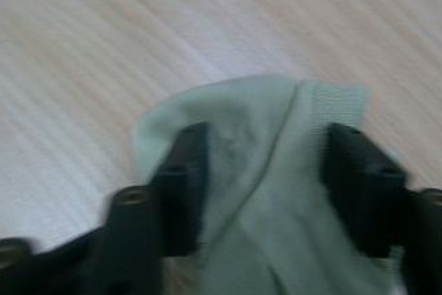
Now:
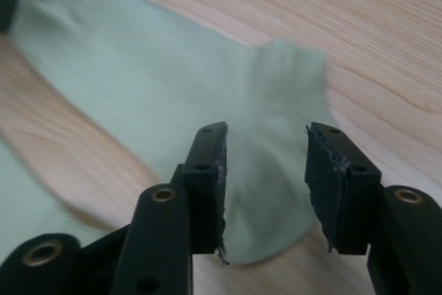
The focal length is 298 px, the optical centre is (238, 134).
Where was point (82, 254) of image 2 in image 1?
on the gripper
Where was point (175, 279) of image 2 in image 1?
on the gripper
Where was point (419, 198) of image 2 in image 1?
on the gripper
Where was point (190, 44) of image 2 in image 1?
out of view
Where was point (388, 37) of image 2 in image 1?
out of view
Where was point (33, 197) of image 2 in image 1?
out of view
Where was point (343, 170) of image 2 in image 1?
on the gripper
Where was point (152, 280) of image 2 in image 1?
on the gripper
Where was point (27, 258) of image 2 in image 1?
on the gripper
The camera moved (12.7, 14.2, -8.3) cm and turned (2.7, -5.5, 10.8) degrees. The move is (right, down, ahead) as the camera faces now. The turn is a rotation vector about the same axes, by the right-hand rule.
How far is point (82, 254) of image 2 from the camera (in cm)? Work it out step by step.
Same point in image 1: it moves with the camera, so can't triangulate
Depth ≈ 5.9 cm
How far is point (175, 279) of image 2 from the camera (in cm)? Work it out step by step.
Same point in image 1: it moves with the camera, so can't triangulate
Depth ≈ 4.8 cm
